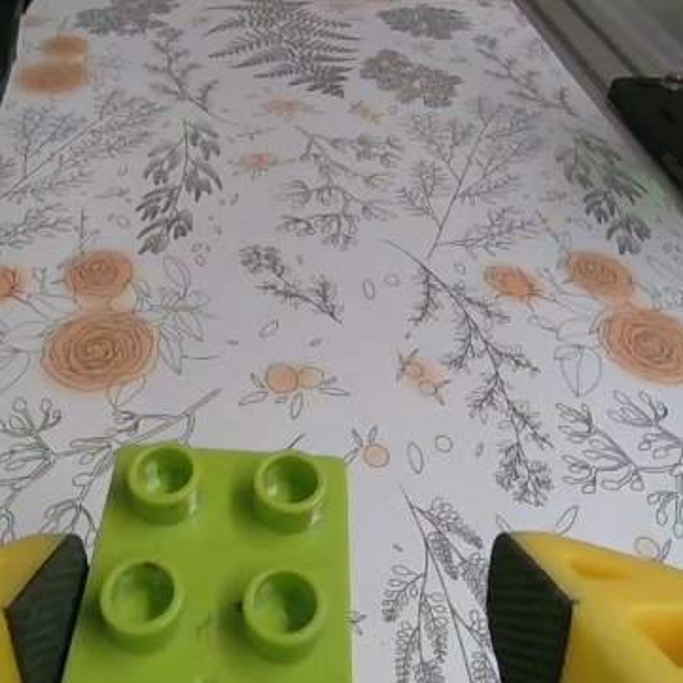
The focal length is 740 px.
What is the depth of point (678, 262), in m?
0.311
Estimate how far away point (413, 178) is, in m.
0.350
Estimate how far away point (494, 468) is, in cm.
22.8
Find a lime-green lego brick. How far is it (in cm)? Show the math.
Location: (222, 600)
Endpoints: (84, 596), (349, 596)
Apparent size = 349 - 84 = 265 px
Physical size ≈ 3.1 cm
Distance from the camera = focal length · physical size / apparent size = 740 · 3.1 / 265 = 8.7 cm
